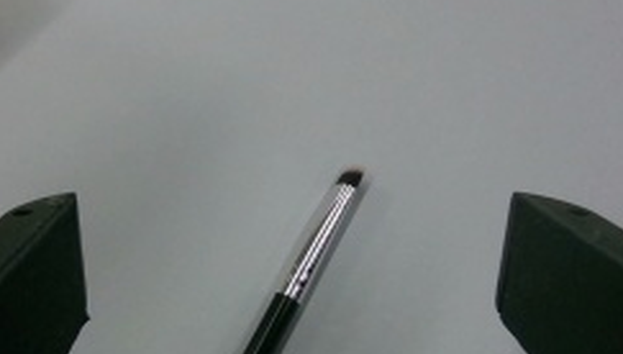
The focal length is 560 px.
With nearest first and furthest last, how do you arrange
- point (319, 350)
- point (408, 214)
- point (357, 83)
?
point (319, 350), point (408, 214), point (357, 83)

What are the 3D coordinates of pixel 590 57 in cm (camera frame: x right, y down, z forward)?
(10.1, -4.3, 21.4)

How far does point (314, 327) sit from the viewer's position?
0.161m

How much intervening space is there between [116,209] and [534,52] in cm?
16.0

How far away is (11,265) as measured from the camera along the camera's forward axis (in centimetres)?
6.5

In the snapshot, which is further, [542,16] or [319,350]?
[542,16]

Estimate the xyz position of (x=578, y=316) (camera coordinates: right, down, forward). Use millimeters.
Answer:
(38, 20, 84)

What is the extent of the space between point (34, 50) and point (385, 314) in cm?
16.6

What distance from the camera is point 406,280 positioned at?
0.169 m

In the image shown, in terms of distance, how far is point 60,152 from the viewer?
188 millimetres

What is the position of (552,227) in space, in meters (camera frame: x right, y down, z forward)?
(0.036, 0.008, 0.089)

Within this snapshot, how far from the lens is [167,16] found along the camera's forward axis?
0.221m

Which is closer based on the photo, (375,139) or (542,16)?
(375,139)

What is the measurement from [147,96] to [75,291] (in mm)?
129

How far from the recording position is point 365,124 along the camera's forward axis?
0.646 feet

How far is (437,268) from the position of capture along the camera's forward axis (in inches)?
6.77

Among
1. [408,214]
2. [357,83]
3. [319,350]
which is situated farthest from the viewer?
[357,83]

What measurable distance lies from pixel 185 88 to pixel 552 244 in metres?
0.148

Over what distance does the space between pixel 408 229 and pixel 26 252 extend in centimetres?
12.8

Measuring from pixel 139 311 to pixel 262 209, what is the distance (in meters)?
0.050

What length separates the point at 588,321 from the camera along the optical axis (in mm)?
82

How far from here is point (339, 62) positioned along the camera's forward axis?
0.211 meters

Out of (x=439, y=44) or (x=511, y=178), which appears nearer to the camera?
(x=511, y=178)
